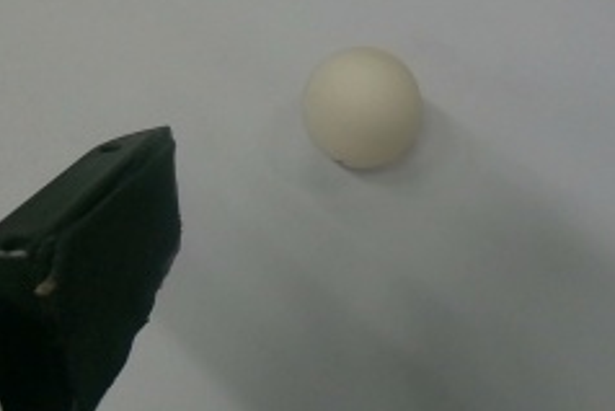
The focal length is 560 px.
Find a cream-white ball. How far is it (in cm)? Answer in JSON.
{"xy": [363, 99], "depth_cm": 17.5}
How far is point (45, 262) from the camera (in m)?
0.060
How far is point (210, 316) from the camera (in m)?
0.176
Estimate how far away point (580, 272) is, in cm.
18.5
